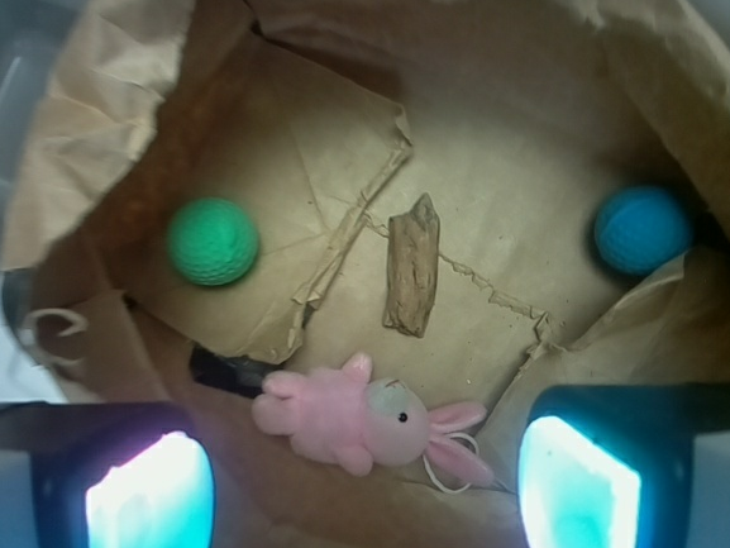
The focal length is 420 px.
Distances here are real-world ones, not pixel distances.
1. Distance between the spot at pixel (232,305) and the spot at pixel (68,137) please
Reply in plain English.
About 0.111 m.
2. Between the spot at pixel (587,217) and the spot at pixel (127,9), which is at greater depth? Reply in plain English.
The spot at pixel (587,217) is further.
3. nearer the camera? the spot at pixel (232,305) or the spot at pixel (13,147)
Reply in plain English.
The spot at pixel (232,305), I think.
